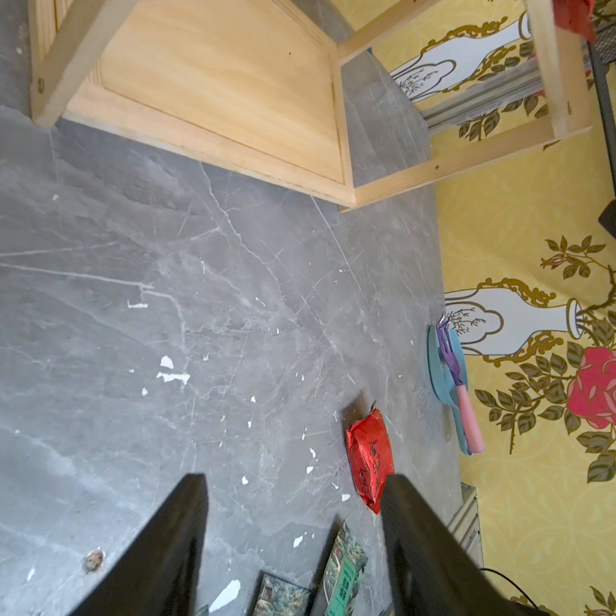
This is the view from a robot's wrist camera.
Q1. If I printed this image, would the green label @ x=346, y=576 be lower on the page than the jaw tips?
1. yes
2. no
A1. 1

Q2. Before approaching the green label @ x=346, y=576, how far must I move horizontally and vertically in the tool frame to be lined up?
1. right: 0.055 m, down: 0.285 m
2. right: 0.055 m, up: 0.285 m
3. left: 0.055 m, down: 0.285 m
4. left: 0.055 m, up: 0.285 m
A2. 1

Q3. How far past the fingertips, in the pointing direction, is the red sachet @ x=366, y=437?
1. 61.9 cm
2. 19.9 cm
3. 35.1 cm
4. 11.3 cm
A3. 2

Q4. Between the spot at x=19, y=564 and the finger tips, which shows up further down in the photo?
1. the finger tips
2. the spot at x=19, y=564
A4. 2

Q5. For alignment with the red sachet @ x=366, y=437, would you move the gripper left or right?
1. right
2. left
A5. 1

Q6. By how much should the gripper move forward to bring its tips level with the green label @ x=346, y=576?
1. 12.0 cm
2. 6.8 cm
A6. 1

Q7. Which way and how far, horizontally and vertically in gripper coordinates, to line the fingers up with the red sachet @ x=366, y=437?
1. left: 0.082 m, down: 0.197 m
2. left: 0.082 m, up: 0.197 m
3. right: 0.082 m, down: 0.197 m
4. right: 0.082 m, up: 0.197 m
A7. 3

